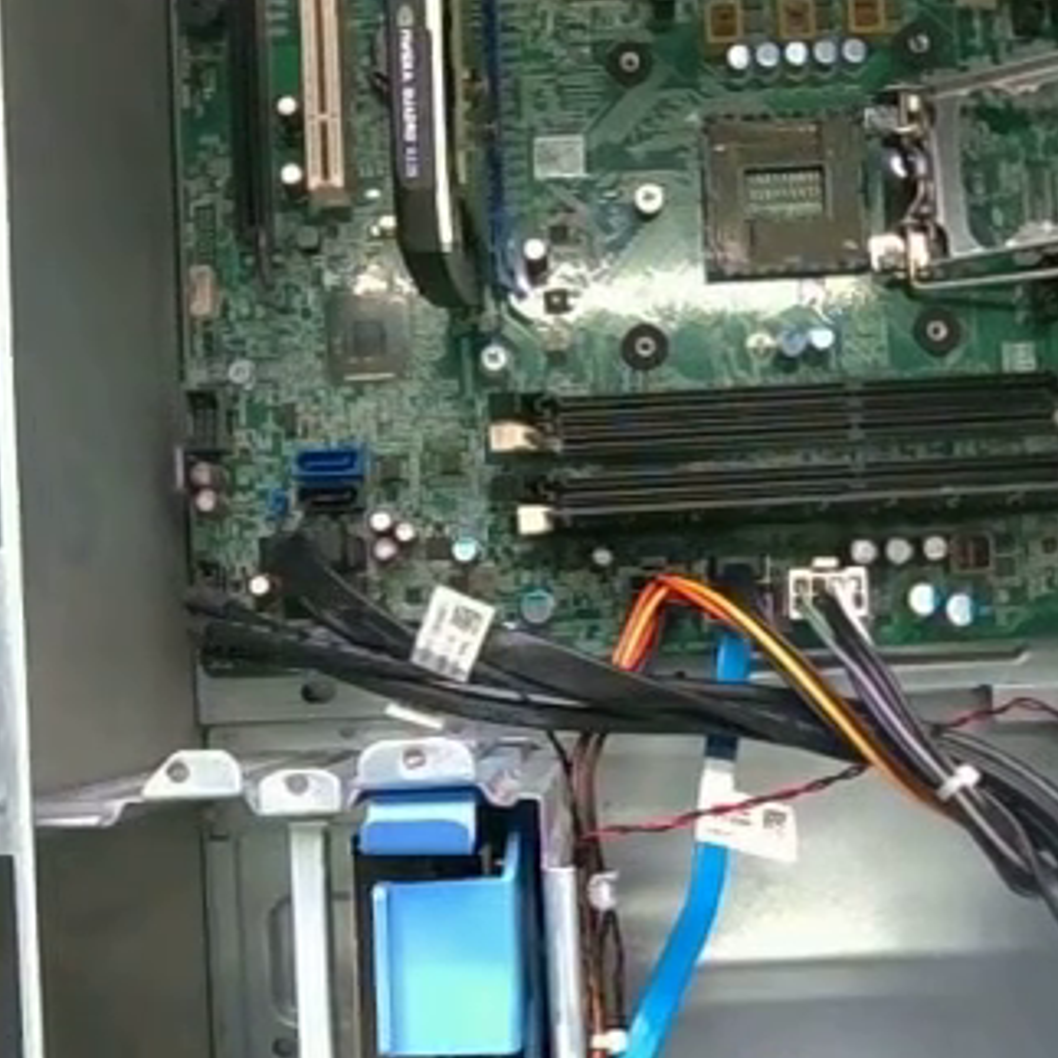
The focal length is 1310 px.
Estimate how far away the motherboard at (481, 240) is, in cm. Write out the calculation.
Actual span ~ 21.7 cm
Endpoints: (185, 240), (1017, 240)
Apparent span = 1017 - 185 = 832 px
Depth = focal length * actual span / apparent span = 1310 * 21.7 / 832 = 34.2 cm
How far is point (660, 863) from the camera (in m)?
0.352
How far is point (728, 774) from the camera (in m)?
0.292
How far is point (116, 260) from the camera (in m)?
0.298
